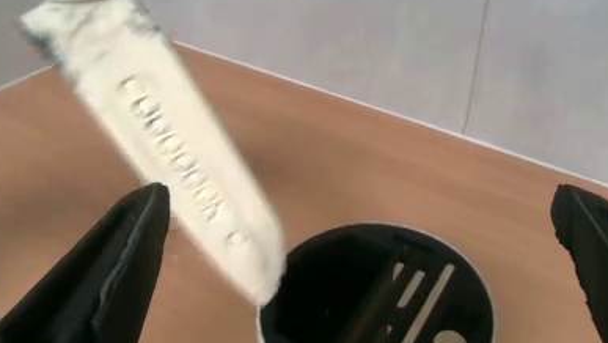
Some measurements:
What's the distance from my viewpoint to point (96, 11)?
roughly 22.1 cm
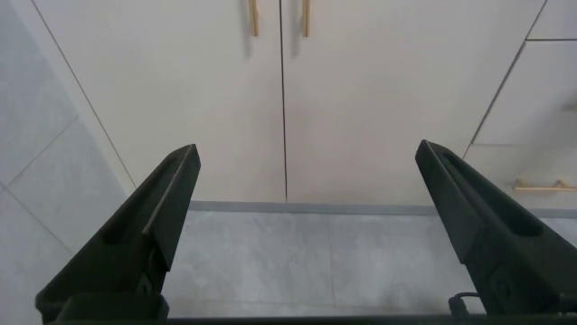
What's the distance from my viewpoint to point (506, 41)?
roughly 49.4 cm
